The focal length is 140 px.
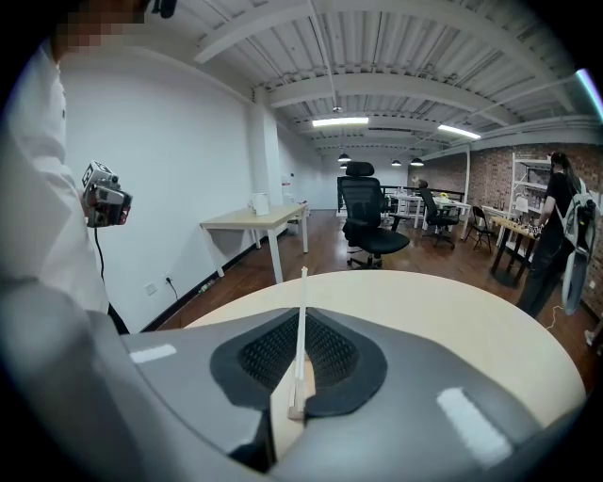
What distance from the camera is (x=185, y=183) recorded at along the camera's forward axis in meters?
1.14

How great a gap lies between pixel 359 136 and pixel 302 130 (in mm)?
2423

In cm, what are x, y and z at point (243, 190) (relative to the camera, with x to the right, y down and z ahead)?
(-93.4, -75.8, 205.5)

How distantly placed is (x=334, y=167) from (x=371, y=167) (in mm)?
4756

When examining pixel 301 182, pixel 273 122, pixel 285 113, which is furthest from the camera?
pixel 301 182

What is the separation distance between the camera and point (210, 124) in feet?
4.15

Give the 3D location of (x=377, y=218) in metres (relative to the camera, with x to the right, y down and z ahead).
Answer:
(0.805, -0.221, 1.437)

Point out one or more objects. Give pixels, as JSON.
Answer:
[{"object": "thin white card", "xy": [302, 302]}]

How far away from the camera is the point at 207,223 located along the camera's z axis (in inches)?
51.41

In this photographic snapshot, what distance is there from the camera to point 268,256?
213.2 cm

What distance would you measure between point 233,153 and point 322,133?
163.53 inches

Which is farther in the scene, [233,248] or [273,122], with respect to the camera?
[273,122]

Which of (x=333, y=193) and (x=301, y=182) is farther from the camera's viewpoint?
(x=333, y=193)

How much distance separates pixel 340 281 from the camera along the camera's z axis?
401mm

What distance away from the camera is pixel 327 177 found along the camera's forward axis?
6.25m

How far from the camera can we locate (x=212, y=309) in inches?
45.02

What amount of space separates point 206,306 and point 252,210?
1240 mm

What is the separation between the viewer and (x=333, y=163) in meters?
5.47
